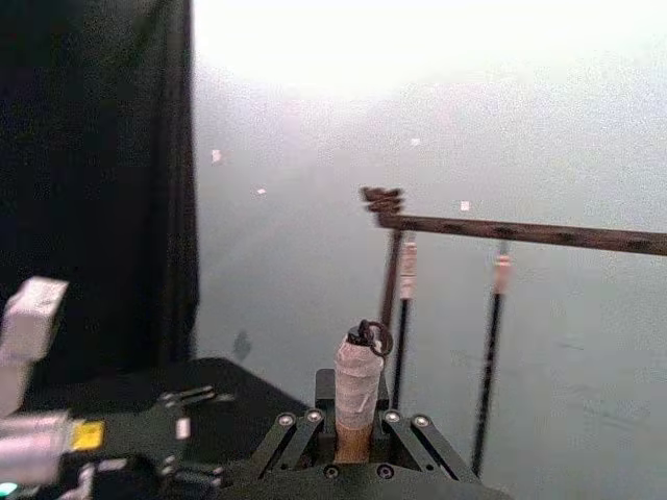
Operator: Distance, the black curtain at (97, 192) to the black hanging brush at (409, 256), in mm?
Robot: 786 millimeters
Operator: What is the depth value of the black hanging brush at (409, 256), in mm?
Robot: 363 millimeters
